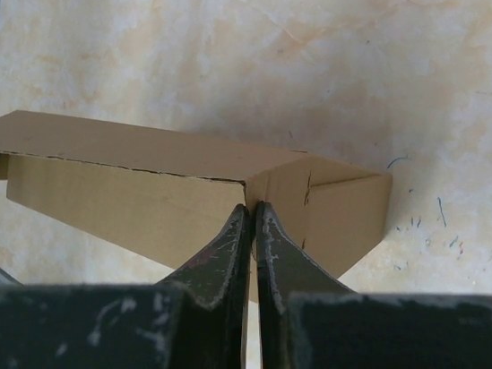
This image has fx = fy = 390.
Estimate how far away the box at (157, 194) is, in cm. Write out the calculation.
Real span ≈ 7.5 cm
Edge pixels: (148, 257), (168, 131)
Apparent span = √((168 − 148)² + (257 − 131)²) = 128 px
Depth = focal length × real span ÷ apparent span = 390 × 7.5 ÷ 128 = 22.9 cm
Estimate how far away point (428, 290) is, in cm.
32.6
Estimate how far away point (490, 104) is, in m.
0.298
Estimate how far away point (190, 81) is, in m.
0.445
